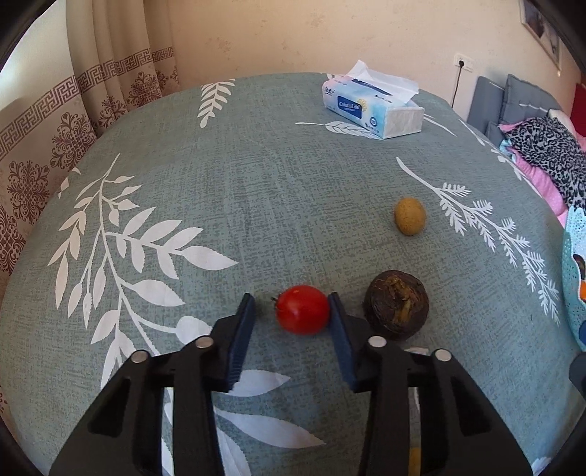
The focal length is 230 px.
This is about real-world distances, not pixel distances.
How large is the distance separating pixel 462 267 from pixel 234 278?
0.168 m

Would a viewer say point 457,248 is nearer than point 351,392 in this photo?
No

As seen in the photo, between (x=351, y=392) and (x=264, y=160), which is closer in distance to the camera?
(x=351, y=392)

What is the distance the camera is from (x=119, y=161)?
0.232 metres

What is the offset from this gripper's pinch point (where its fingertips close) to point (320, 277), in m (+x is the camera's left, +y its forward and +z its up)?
(-0.018, 0.007, 0.013)

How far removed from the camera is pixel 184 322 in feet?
0.390

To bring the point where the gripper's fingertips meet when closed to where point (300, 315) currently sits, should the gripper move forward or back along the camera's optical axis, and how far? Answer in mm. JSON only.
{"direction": "back", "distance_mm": 25}

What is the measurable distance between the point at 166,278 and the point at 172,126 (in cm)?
25.9

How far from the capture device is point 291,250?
5.89 inches

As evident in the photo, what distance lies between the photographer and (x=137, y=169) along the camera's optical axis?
0.212 metres

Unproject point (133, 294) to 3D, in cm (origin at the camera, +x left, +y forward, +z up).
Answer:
(11.0, 12.7, -3.7)

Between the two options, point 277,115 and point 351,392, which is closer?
point 351,392

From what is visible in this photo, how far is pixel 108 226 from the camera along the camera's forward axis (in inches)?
6.33

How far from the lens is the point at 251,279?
13.7cm

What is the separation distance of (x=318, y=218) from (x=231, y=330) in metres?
0.106

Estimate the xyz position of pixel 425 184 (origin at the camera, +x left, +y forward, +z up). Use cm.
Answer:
(-13.3, 19.0, 5.7)

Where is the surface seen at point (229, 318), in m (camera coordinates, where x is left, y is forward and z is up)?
(0.027, 0.094, -0.034)

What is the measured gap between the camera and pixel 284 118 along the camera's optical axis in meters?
0.269

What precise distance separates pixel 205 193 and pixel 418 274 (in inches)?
7.04

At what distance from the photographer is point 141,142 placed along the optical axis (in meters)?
0.258

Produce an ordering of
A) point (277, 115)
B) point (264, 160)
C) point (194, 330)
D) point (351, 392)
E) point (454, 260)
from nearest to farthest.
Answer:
point (351, 392)
point (194, 330)
point (454, 260)
point (264, 160)
point (277, 115)

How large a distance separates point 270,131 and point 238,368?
245 mm

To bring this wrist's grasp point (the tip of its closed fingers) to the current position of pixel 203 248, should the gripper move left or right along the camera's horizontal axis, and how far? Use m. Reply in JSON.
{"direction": "left", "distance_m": 0.060}

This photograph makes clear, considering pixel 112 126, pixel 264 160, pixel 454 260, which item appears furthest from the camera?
pixel 112 126

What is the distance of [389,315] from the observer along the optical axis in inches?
3.97

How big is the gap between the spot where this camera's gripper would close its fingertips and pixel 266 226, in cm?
5.8

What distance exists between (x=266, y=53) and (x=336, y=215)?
96.6 centimetres
